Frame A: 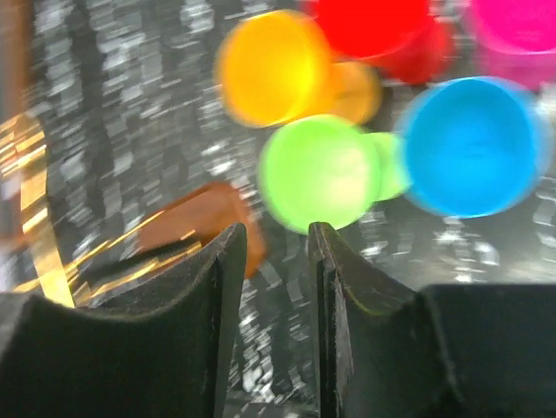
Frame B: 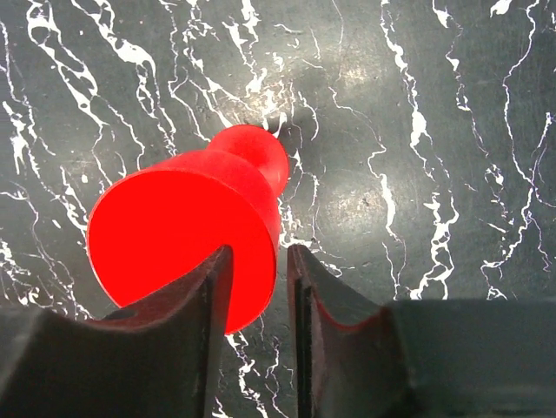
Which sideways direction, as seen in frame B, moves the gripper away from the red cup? right
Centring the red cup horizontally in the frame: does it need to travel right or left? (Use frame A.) left
